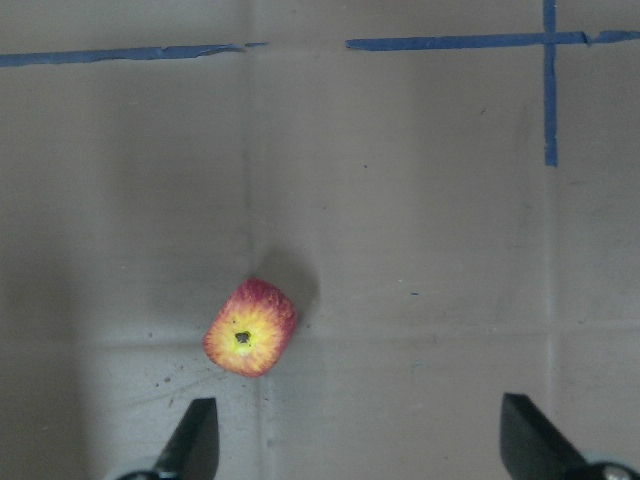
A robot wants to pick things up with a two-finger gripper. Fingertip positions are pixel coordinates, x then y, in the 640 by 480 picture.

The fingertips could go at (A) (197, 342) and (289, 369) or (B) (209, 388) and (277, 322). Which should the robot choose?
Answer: A

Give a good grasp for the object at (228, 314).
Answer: [[213, 299], [298, 350]]

